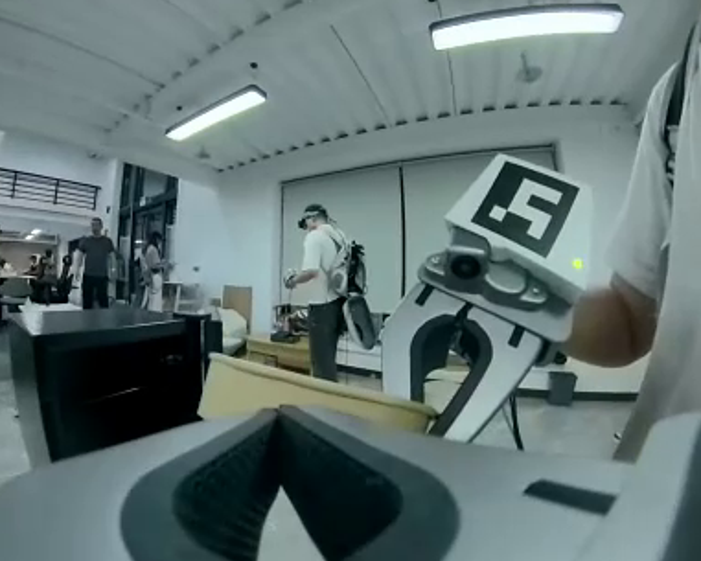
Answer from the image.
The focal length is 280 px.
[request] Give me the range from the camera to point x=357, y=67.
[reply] The depth is 83 in.
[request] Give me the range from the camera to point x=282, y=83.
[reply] The depth is 88 in.
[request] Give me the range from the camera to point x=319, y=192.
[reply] The depth is 151 in.
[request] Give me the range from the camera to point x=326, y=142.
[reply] The depth is 140 in.
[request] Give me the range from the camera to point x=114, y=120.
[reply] The depth is 86 in.
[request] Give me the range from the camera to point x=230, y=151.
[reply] The depth is 139 in.
